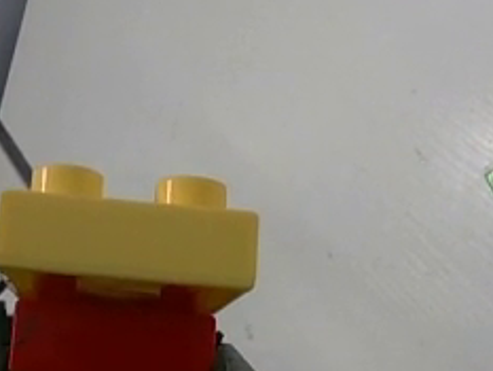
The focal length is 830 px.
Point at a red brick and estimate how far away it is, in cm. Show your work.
Position in the image: (108, 359)
Endpoints: (12, 350), (212, 366)
Apparent size = sqrt((212 - 12)^2 + (366 - 350)^2) = 201 px
Physical size: about 3.1 cm
Depth = focal length * physical size / apparent size = 830 * 3.1 / 201 = 12.8 cm
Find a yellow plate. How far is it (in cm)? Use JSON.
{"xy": [125, 238], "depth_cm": 9.9}
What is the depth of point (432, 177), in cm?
39.2
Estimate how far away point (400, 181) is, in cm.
40.8
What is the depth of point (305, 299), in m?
0.467
